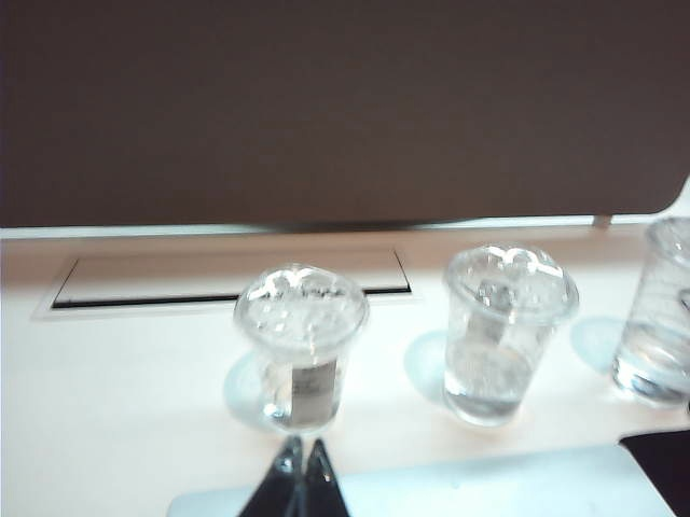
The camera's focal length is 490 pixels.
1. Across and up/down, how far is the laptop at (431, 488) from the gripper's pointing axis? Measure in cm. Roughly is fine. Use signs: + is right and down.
[6, 22]
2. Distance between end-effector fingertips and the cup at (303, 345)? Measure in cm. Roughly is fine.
23
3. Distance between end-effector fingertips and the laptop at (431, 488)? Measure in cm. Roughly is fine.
27
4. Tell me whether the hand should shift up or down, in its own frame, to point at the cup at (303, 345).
down
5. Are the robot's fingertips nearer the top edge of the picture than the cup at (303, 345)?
no
